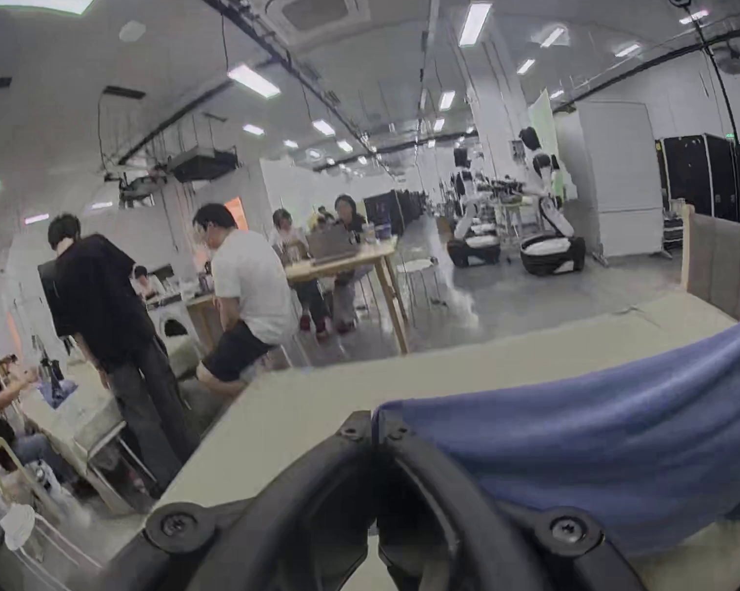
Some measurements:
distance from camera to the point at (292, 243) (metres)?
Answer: about 2.55 metres
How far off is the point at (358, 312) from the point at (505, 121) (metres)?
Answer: about 4.87 metres
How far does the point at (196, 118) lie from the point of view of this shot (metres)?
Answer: about 5.40 metres
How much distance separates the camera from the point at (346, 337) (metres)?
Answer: about 2.50 metres
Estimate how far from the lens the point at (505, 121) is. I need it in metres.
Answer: about 4.44 metres
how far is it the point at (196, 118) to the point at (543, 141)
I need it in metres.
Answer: about 7.78 metres
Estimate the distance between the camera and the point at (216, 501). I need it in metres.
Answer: about 0.51 metres
